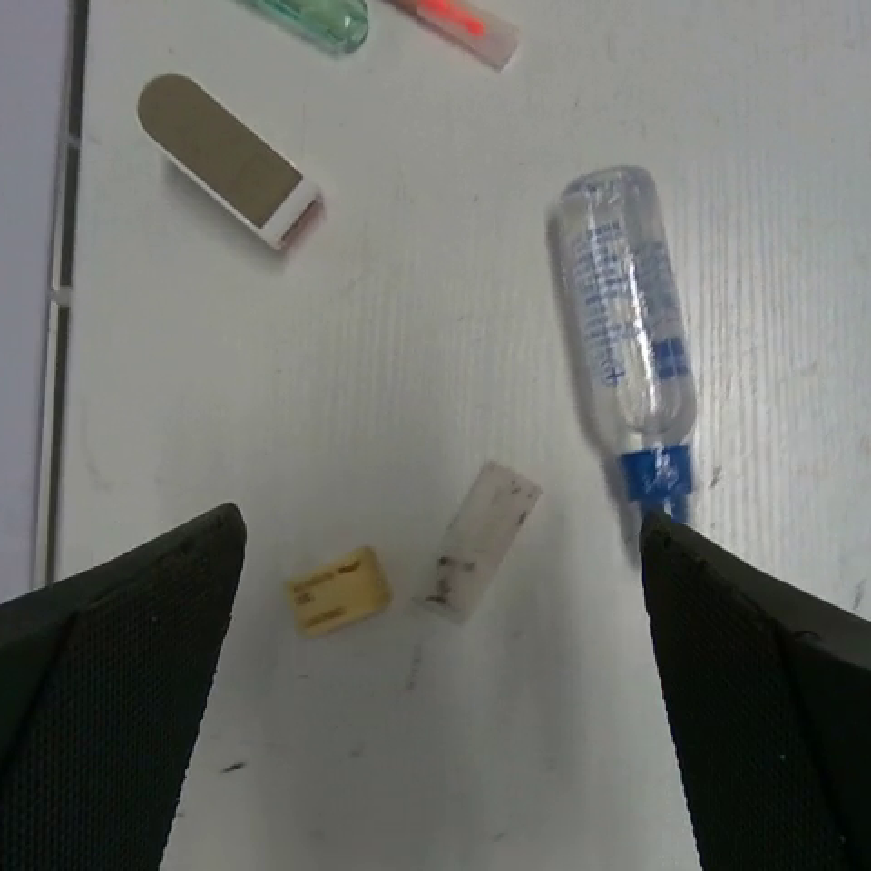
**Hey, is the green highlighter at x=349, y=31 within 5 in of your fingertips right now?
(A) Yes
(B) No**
(B) No

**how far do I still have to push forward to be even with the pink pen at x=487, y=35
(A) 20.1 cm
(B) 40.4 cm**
(A) 20.1 cm

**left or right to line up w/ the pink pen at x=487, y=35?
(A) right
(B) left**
(A) right

